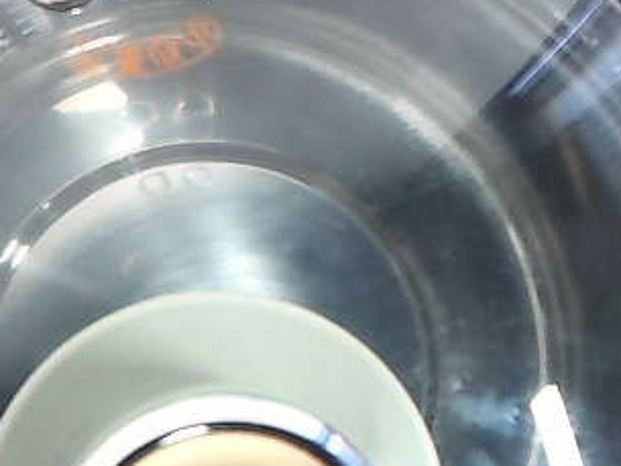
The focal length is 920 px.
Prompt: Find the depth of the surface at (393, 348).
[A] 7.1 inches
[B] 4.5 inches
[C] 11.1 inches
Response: [C]

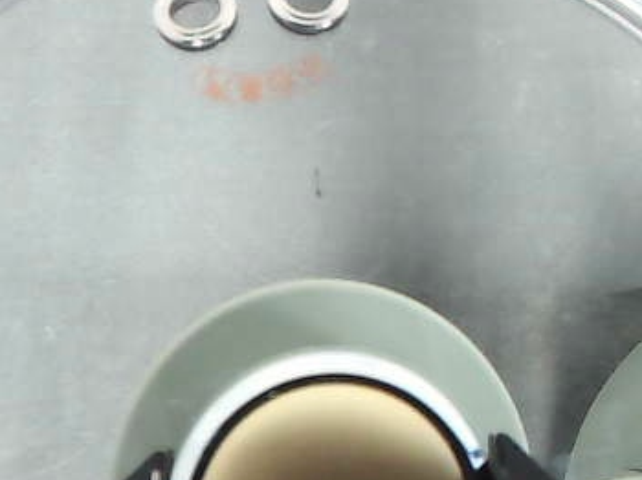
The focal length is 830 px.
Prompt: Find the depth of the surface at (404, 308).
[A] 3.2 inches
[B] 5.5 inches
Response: [B]

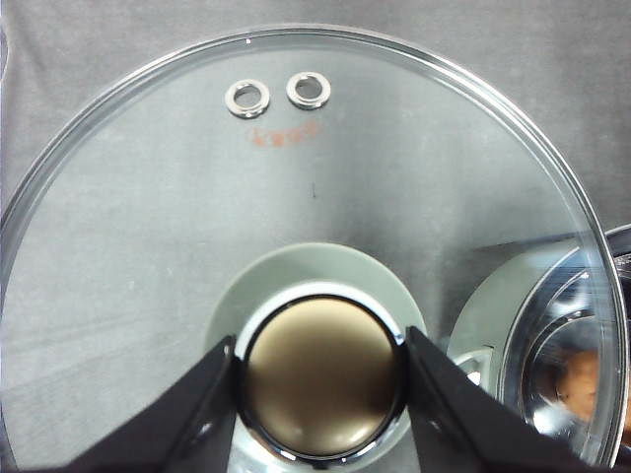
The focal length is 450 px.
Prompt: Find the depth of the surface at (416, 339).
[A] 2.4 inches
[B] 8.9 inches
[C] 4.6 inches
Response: [C]

